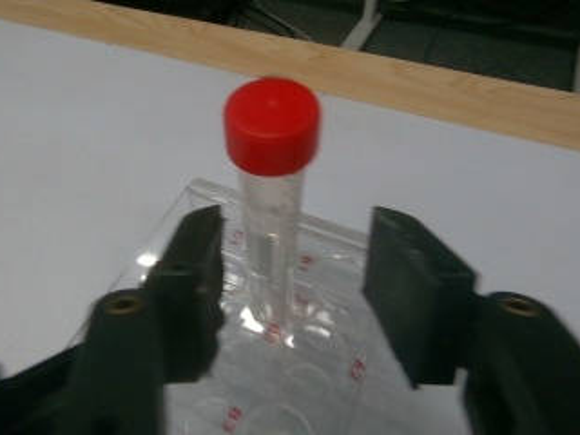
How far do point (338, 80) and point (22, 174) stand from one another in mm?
248

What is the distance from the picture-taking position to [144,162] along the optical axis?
0.807ft

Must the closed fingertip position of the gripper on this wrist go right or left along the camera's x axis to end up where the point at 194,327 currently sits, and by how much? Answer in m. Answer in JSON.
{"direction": "left", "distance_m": 0.018}

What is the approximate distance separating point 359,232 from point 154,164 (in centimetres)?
13.4

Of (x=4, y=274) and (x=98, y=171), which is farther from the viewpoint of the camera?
(x=98, y=171)

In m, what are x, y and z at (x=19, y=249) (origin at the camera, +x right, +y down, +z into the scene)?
(-0.150, 0.018, 0.205)

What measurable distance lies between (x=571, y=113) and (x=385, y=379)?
10.38 inches

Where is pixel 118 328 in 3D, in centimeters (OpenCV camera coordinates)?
(-2.8, 1.8, 6.1)

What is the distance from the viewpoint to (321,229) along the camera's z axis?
21.6cm

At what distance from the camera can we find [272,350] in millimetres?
172

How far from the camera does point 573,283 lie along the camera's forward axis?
0.200 meters

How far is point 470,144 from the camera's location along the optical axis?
0.259m

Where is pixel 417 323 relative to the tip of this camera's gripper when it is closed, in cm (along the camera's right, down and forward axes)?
(2.5, 1.4, -3.5)

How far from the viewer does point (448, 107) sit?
0.312 m

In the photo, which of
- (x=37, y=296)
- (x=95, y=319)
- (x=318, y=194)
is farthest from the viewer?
(x=318, y=194)

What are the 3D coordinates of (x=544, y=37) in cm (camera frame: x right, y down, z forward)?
(90.9, -64.8, 148.6)

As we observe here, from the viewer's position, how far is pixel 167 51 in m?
0.363

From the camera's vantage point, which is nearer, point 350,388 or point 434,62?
point 350,388

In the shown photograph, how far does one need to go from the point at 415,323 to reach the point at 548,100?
31.6 cm

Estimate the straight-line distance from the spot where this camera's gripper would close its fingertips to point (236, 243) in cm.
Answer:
9.9

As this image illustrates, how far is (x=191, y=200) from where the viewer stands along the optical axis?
0.228 m

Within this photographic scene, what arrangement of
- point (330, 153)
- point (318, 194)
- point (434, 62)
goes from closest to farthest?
1. point (318, 194)
2. point (330, 153)
3. point (434, 62)

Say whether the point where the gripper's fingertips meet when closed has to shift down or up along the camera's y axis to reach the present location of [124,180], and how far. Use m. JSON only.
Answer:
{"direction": "up", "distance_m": 0.030}

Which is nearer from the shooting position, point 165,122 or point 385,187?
point 385,187

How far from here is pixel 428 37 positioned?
149.9 centimetres

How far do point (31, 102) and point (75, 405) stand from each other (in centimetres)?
31.2

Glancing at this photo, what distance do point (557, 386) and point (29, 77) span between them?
378 millimetres
